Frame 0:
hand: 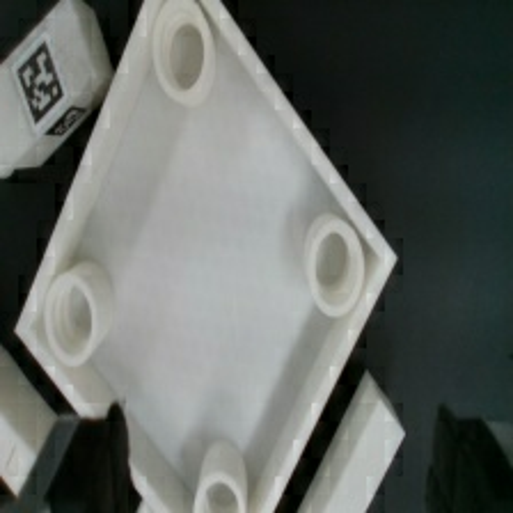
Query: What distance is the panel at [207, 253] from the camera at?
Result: roughly 24.1 cm
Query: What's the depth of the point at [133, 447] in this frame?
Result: roughly 23.6 cm
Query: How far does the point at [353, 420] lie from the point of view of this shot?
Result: roughly 23.8 cm
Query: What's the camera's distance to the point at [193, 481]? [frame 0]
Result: roughly 25.4 cm
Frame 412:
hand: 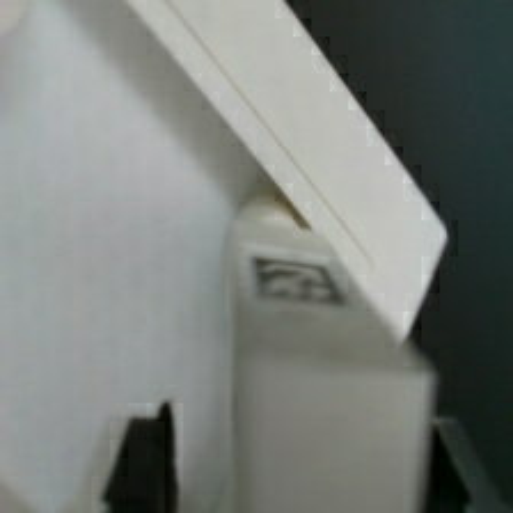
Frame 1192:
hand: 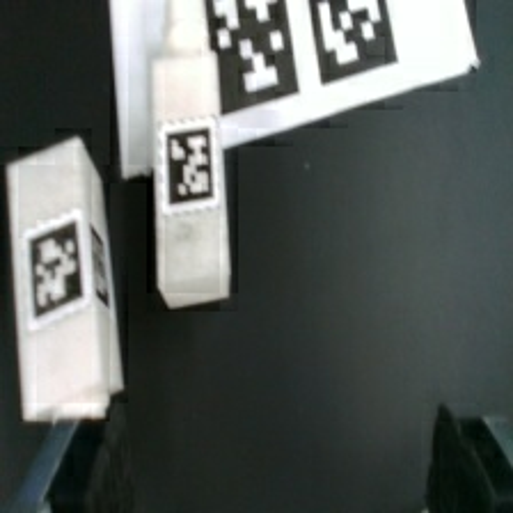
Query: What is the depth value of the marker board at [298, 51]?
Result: roughly 21.1 cm
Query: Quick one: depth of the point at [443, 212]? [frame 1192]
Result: roughly 20.3 cm
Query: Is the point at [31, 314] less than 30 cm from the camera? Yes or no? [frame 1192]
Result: yes
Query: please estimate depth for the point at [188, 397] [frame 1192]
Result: roughly 17.6 cm
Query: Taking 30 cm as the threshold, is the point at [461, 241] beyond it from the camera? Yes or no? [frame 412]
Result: no
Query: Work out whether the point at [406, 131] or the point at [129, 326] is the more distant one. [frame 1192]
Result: the point at [406, 131]
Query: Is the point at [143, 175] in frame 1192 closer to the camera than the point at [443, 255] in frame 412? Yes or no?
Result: no
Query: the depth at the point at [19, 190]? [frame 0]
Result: roughly 24.3 cm
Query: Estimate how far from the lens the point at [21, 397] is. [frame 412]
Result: roughly 14.6 cm
